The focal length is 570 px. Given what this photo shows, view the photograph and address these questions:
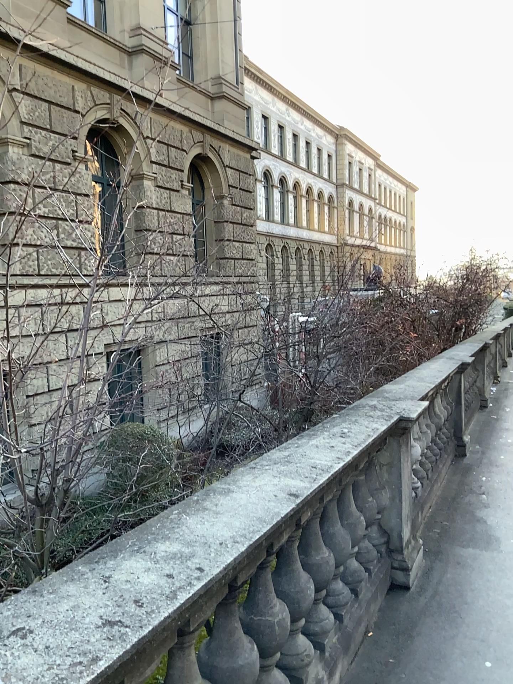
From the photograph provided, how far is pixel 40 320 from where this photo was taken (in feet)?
5.53

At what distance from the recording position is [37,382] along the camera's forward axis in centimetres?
194

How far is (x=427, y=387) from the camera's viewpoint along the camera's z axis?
3.86 meters

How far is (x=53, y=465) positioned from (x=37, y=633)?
0.82m

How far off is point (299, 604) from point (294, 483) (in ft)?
1.92

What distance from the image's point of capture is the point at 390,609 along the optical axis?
10.2 ft

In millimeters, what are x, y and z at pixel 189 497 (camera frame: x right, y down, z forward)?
(-214, 529, 1842)

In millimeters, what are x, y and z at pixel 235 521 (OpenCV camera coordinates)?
(-57, 527, 1599)

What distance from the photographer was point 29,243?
5.17 feet

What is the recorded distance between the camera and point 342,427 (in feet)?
8.98

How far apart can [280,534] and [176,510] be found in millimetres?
405

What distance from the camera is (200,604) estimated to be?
4.28 ft

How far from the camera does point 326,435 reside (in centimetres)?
262

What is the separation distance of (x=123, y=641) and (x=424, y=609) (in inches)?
99.8

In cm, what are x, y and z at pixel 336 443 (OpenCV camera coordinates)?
(36, 48, 249)

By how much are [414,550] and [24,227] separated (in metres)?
3.17

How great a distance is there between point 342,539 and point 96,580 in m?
1.77

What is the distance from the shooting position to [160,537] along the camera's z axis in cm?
148
